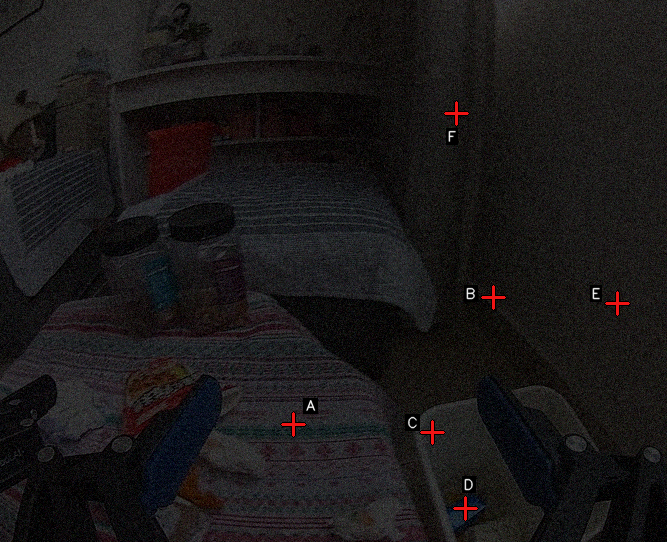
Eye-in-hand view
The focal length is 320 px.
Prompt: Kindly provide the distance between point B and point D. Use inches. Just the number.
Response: 23.9

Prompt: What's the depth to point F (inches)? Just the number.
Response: 22.2

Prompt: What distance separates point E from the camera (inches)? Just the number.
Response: 16.6

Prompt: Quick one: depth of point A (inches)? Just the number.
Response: 11.9

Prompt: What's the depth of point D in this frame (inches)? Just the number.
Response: 13.7

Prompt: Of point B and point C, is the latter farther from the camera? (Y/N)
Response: N

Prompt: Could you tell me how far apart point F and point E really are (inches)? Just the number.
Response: 20.0

